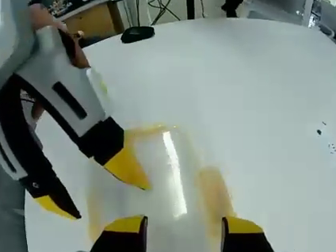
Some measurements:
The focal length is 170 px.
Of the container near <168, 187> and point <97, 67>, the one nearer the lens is the container near <168, 187>.
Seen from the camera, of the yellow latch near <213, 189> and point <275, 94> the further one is point <275, 94>.
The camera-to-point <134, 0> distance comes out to 1367mm.
